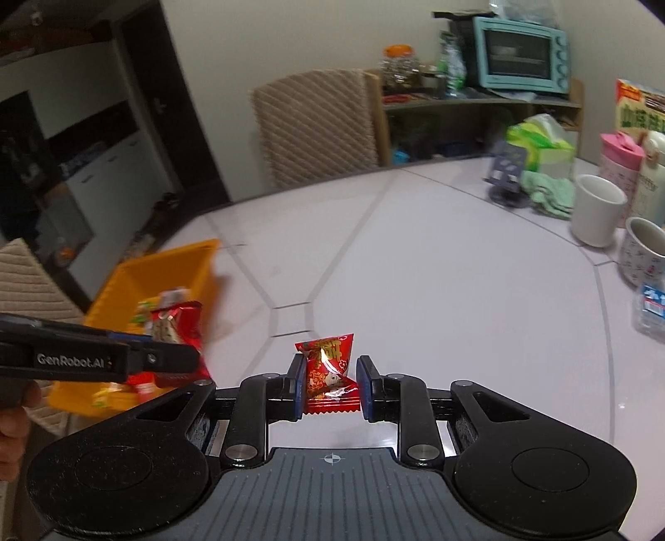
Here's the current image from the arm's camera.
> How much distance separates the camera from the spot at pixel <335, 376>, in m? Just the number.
0.138
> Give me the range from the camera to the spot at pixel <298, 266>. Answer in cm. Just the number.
43.9
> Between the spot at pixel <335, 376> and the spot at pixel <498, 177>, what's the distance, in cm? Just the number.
45.8
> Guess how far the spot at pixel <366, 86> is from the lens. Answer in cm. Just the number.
95.1
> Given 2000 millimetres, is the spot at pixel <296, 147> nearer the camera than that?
Yes.
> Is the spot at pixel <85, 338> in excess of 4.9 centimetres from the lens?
Yes.
